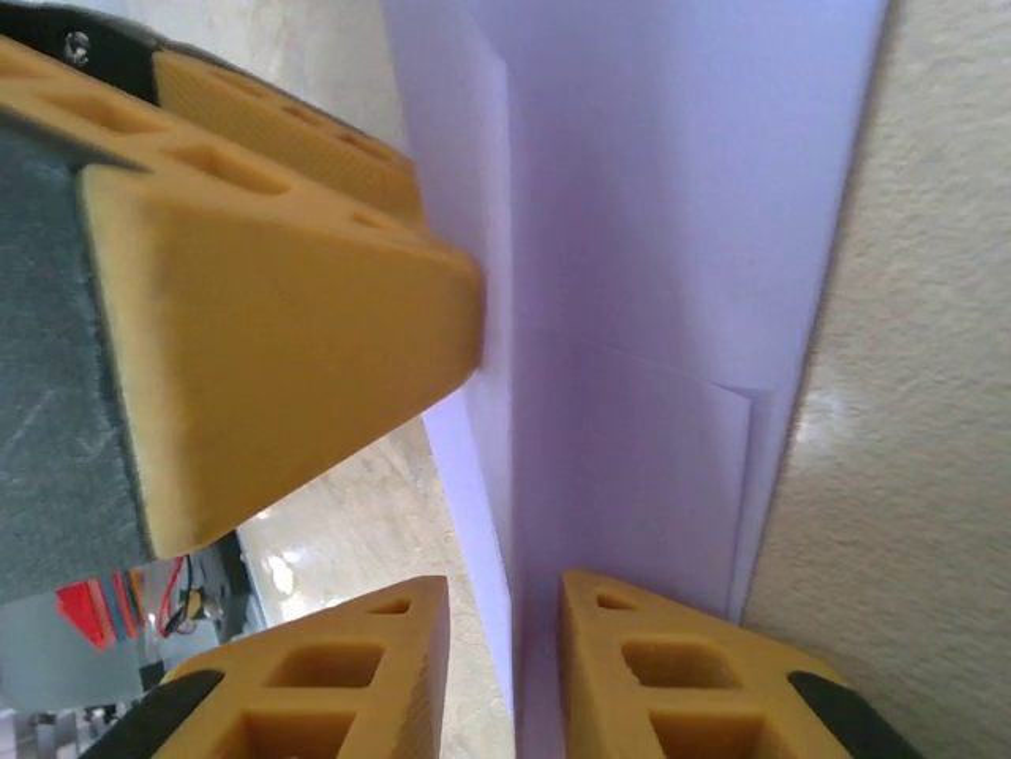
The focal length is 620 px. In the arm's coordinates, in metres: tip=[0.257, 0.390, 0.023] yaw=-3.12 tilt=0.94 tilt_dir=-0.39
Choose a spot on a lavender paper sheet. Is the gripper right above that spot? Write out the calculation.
Lavender paper sheet: at (637, 162)
Spot straight below the gripper: (539, 587)
Error right in the image: about 0.014 m
Error up in the image: about 0.063 m
Image right, in the arm's axes = (cos(yaw), sin(yaw)) = (cos(-3.12), sin(-3.12)) = (-1.000, -0.022)
Image up, in the arm's axes = (-sin(yaw), cos(yaw)) = (0.022, -1.000)
Move = error right * image right + error up * image up = 0.014 * (-1.000, -0.022) + 0.063 * (0.022, -1.000) = (-0.013, -0.063) m
Goal = tip + move = (0.257, 0.390) + (-0.013, -0.063) = (0.244, 0.327) m
Distance to move = sqrt((-0.013)^2 + (-0.063)^2) = 0.064 m
Lined up (within 0.02 m)? 0.064 >= 0.02, so no
